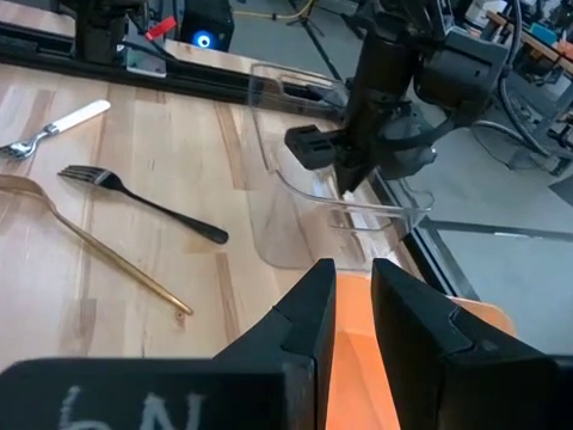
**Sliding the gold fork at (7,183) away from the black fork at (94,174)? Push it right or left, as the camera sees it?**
left

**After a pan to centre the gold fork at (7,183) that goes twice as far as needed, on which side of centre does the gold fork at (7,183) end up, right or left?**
right

